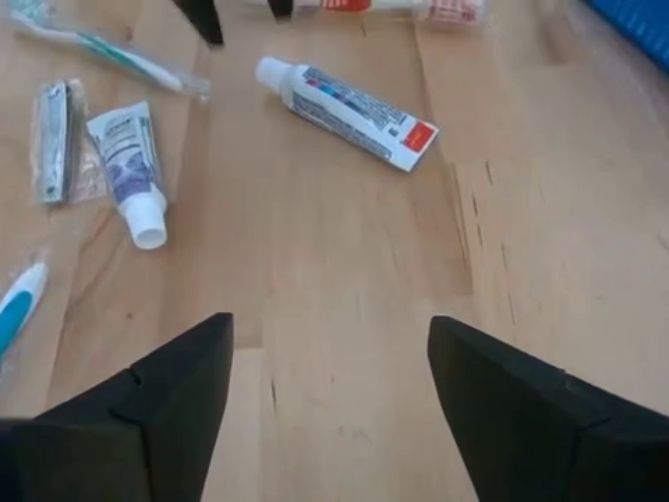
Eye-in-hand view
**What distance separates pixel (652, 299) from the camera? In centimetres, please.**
20.0

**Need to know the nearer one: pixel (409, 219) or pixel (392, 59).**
pixel (409, 219)

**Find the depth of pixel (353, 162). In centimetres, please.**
23.7

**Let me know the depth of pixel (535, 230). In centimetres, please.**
21.7

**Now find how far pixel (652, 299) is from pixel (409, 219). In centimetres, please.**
10.6

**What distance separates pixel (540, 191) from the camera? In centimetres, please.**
22.7

